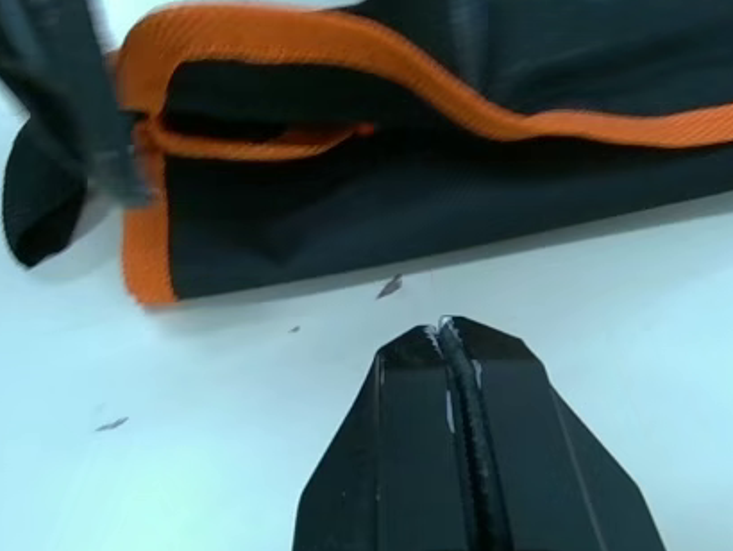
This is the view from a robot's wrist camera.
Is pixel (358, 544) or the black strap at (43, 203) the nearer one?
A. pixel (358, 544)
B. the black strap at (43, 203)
A.

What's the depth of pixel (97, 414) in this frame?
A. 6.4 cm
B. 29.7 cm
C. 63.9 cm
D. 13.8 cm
D.

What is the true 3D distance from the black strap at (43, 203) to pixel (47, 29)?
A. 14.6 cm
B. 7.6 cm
B.

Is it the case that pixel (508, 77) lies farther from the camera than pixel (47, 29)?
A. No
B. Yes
B.

